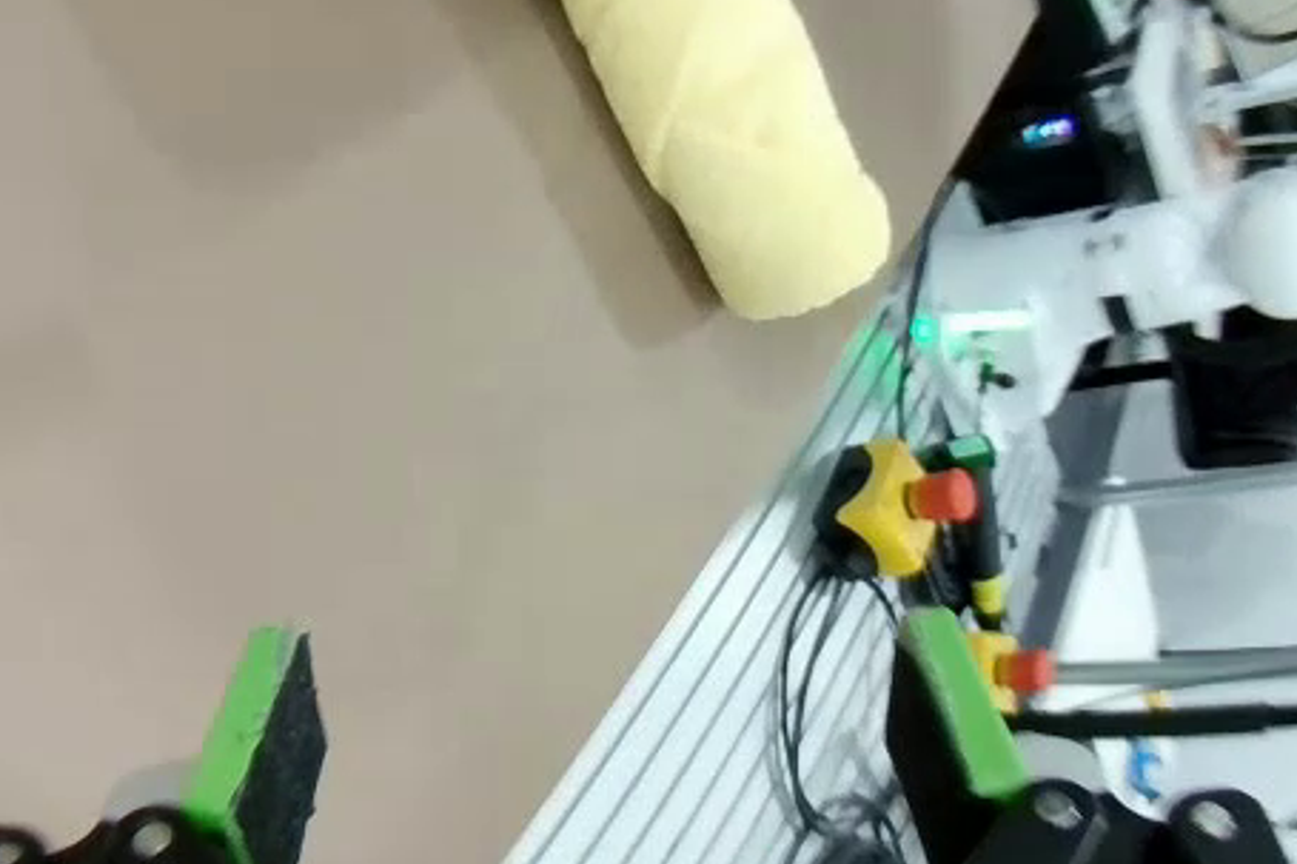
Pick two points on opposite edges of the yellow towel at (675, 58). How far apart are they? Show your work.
True span: about 8.2 cm
Opposite edges: (607, 93), (790, 1)
Span in pixels = sqrt((790 - 607)^2 + (93 - 1)^2) = 205 px
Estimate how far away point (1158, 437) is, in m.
2.874
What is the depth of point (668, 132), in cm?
39.1
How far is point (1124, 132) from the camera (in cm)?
271.5
